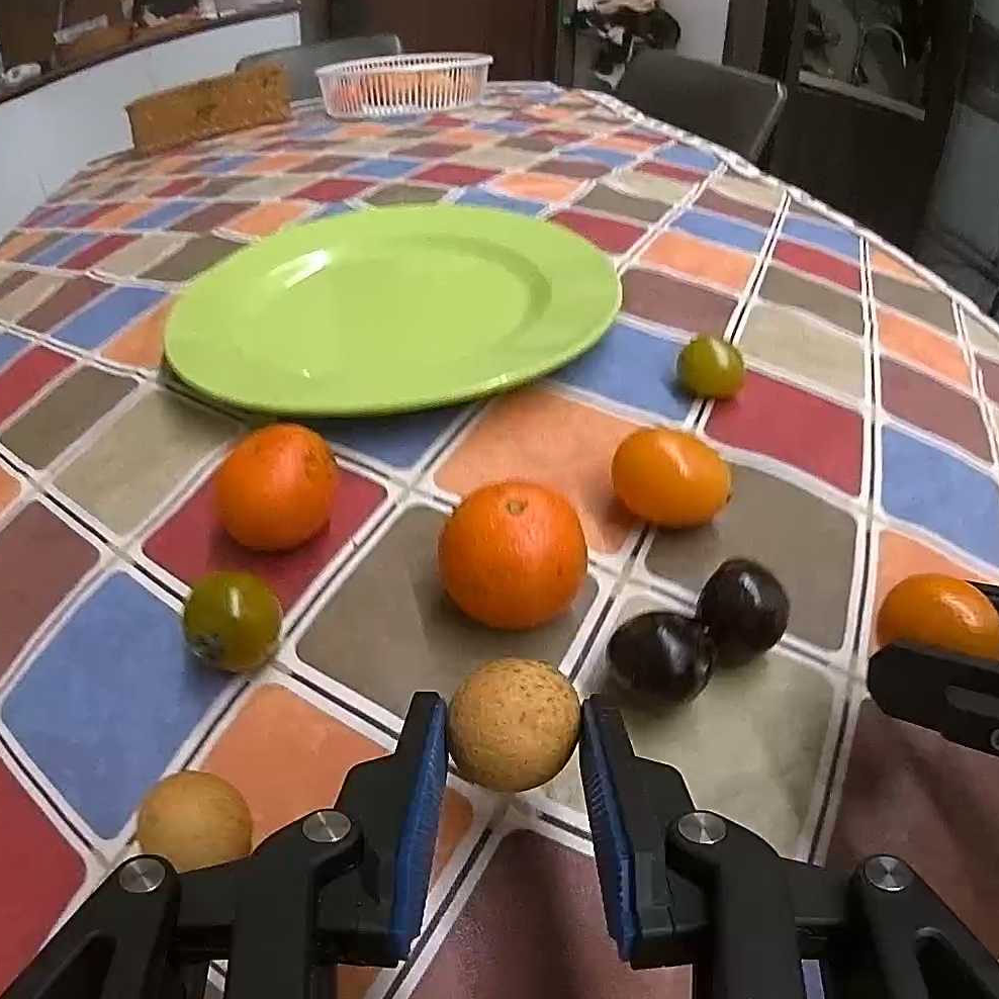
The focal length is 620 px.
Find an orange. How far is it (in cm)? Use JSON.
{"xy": [511, 553], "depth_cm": 15.3}
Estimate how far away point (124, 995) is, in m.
0.045
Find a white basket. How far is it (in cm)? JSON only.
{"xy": [404, 83], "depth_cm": 65.9}
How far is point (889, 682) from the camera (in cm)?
12.1
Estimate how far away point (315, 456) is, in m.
0.176
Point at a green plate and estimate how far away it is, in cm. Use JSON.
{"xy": [376, 311], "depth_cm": 27.9}
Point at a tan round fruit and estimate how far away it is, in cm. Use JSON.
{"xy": [517, 713], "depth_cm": 11.3}
